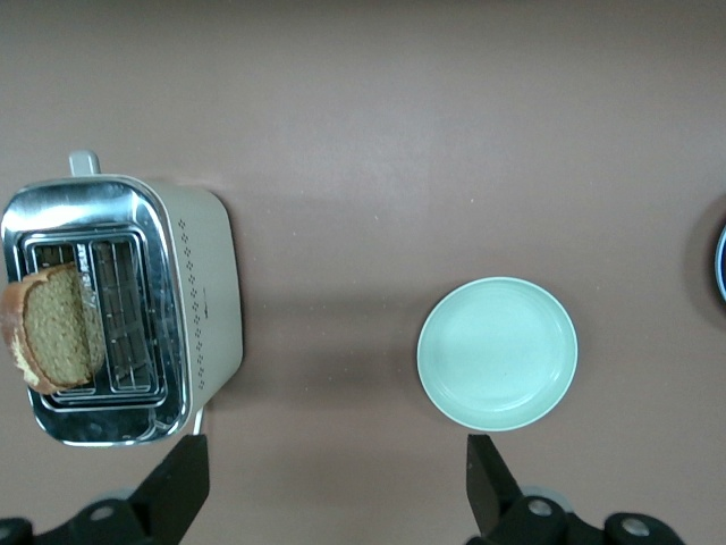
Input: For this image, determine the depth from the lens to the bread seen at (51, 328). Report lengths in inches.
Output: 14.4 inches
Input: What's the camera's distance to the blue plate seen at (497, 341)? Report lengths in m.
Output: 0.561 metres
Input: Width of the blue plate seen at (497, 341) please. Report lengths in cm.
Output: 19.9 centimetres
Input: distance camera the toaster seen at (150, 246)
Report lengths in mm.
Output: 379 millimetres
